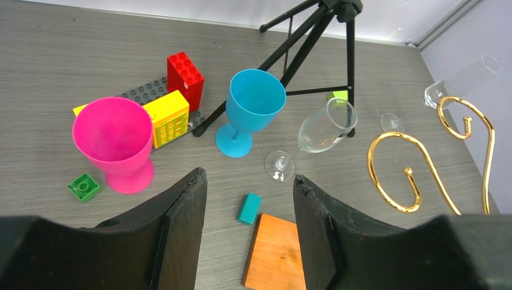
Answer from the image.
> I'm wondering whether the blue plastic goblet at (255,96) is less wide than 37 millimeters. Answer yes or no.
No
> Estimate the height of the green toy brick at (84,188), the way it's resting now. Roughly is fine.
Around 23 millimeters
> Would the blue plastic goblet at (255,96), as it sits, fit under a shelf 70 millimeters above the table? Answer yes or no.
No
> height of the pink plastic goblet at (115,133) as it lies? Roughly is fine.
Around 165 millimeters
